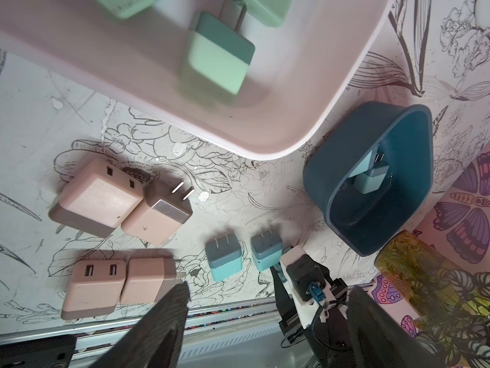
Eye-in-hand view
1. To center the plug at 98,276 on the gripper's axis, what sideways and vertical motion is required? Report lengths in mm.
Left: 155 mm and down: 69 mm.
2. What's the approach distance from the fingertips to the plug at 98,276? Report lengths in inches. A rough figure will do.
3 in.
